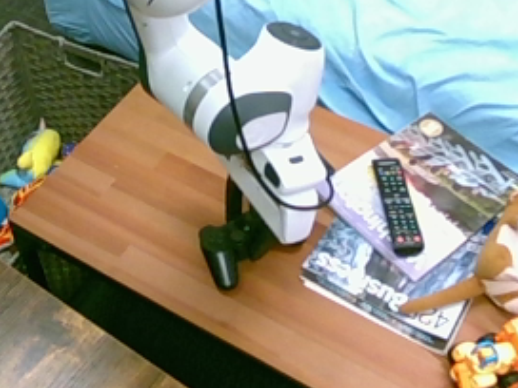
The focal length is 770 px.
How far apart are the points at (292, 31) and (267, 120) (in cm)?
11.4
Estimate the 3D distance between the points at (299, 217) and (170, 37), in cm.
27.7
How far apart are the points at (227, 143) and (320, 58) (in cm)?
15.2
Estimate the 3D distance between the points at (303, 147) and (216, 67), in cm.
16.7
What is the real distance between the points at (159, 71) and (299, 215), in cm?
25.0
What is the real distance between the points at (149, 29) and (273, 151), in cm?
22.5
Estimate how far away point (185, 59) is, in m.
0.882
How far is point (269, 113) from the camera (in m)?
0.845
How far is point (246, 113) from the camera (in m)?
0.834
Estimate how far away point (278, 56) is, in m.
0.863
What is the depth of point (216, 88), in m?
0.849
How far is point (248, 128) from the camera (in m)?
0.839
